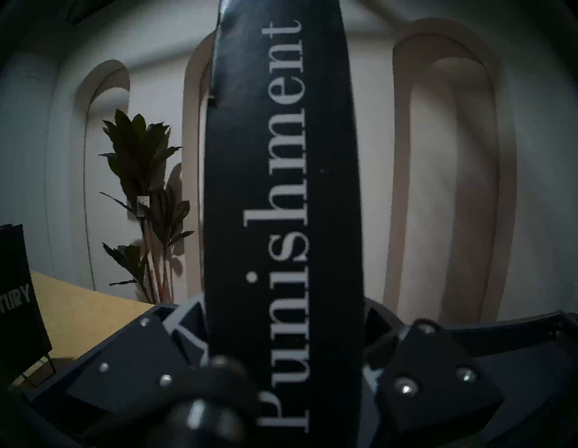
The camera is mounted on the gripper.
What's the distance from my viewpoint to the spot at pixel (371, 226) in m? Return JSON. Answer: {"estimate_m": 1.22}
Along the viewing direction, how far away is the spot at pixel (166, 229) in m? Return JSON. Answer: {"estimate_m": 1.35}
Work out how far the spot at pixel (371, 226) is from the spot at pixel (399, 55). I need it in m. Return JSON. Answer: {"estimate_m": 1.16}
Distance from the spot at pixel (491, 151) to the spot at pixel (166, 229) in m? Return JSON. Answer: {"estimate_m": 2.17}
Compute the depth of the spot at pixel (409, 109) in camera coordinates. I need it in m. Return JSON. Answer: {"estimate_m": 1.29}
